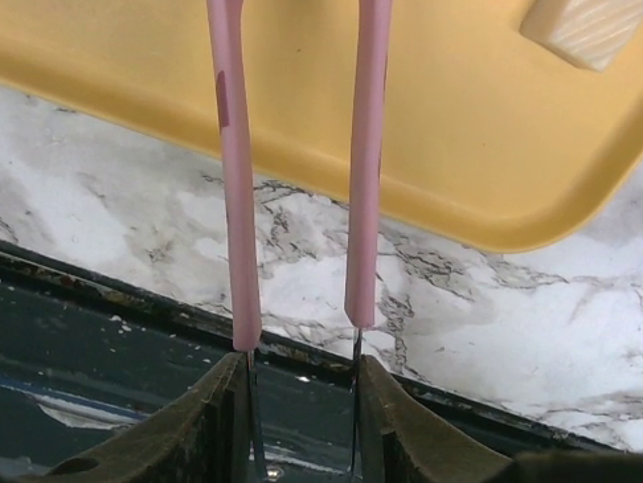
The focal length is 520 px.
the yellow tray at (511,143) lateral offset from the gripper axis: right 0.073 meters
